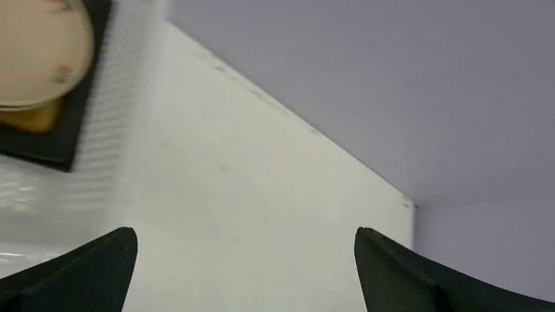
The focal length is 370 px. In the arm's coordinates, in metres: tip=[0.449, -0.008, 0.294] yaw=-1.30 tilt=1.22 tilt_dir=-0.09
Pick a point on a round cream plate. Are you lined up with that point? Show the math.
Round cream plate: at (24, 29)
Where the gripper would land if lowered straight down: (44, 252)
Gap right in the image ≈ -0.051 m
Gap up in the image ≈ 0.183 m
Image right, in the arm's axes = (cos(yaw), sin(yaw)) = (cos(-1.30), sin(-1.30)) = (0.267, -0.964)
Image up, in the arm's axes = (-sin(yaw), cos(yaw)) = (0.964, 0.267)
Move = gap right × image right + gap up × image up = -0.051 × (0.267, -0.964) + 0.183 × (0.964, 0.267) = (0.163, 0.098) m
Target = tip + move = (0.449, -0.008) + (0.163, 0.098) = (0.612, 0.090) m
Distance to move = √(0.163² + 0.098²) = 0.190 m
Lined up (within 0.02 m)? 0.190 ≥ 0.02, so no
